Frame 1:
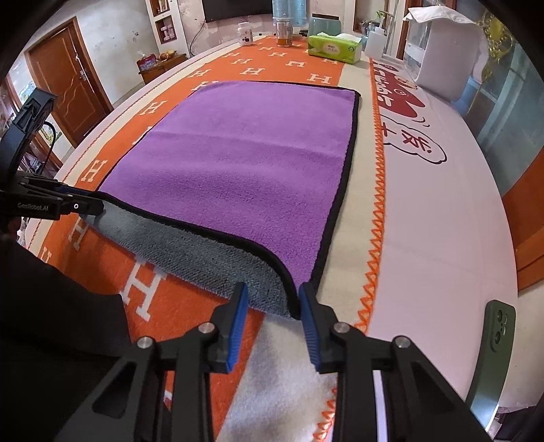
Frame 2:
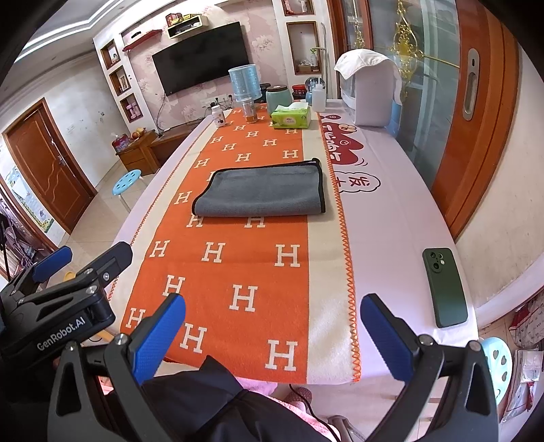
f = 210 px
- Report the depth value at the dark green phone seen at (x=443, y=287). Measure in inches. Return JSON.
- {"estimate_in": 10.2}
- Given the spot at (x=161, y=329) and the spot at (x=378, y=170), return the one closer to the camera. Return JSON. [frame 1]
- {"estimate": "spot at (x=161, y=329)"}
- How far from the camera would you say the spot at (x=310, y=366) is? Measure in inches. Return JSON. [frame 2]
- {"estimate_in": 9.7}
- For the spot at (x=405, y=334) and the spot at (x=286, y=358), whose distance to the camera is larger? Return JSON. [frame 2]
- {"estimate": "spot at (x=286, y=358)"}
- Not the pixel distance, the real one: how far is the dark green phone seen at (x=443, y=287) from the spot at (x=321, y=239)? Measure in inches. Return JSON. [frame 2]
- {"estimate_in": 9.9}
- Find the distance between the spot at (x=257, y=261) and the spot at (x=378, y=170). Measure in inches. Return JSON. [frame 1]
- {"estimate_in": 6.3}
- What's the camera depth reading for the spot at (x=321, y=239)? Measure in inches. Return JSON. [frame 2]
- {"estimate_in": 15.0}
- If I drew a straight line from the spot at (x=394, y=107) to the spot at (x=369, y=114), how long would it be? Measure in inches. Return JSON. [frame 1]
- {"estimate_in": 3.3}
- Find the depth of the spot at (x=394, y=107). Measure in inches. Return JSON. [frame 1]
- {"estimate_in": 10.7}
